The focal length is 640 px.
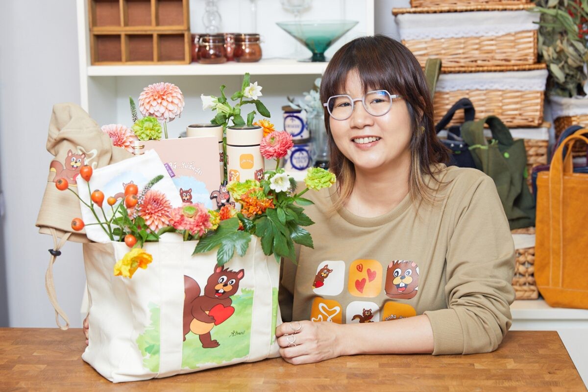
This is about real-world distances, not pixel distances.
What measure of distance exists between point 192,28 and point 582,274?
5.25 ft

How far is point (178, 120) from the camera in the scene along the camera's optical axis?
8.36 ft

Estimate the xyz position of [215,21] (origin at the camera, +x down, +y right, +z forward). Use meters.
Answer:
(-0.63, -0.28, 2.31)

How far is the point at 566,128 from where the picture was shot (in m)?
2.11

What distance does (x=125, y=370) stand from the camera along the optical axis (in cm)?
101

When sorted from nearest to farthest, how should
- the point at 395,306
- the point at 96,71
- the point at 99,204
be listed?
the point at 99,204 < the point at 395,306 < the point at 96,71

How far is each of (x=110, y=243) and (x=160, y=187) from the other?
4.8 inches

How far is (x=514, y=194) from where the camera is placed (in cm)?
213

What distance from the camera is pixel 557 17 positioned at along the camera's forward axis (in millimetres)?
2213

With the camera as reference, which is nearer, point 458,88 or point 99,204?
point 99,204

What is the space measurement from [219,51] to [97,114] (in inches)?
19.1

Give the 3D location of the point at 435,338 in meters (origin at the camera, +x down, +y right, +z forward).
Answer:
(0.25, 0.25, 1.14)

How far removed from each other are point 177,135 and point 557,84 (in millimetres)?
1448

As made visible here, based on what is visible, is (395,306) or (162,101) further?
(395,306)

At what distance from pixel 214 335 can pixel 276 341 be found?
13cm

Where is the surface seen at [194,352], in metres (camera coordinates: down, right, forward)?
(0.25, -0.16, 1.03)

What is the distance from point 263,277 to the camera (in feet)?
3.46

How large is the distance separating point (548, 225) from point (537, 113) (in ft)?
1.36

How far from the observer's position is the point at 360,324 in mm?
1189

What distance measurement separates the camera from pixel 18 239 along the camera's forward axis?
246 centimetres

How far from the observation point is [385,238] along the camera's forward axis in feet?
4.58

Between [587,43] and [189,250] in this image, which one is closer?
[189,250]

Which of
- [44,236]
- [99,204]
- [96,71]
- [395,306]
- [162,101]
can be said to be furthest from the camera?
[44,236]
